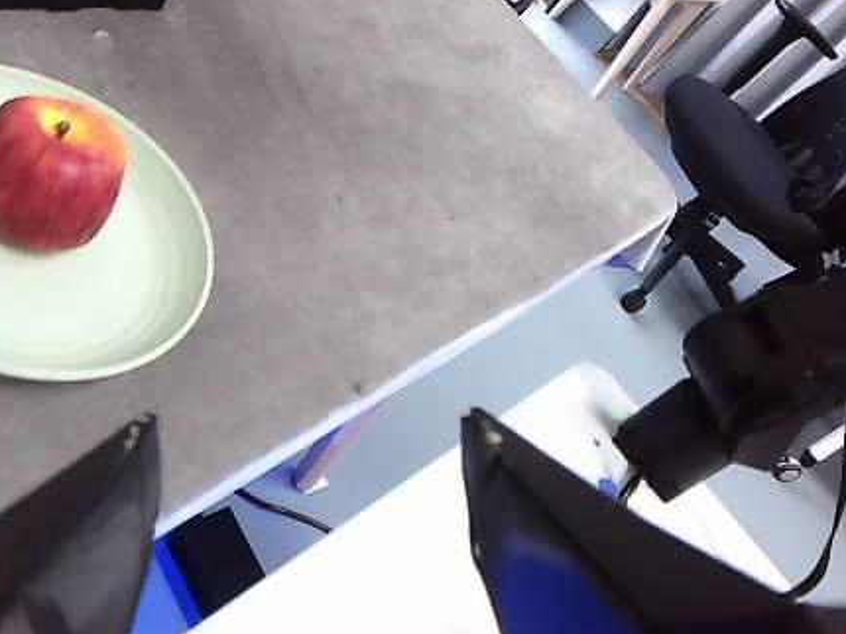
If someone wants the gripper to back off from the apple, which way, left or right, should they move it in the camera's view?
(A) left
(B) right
B
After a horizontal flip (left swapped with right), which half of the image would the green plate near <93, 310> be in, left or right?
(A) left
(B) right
B
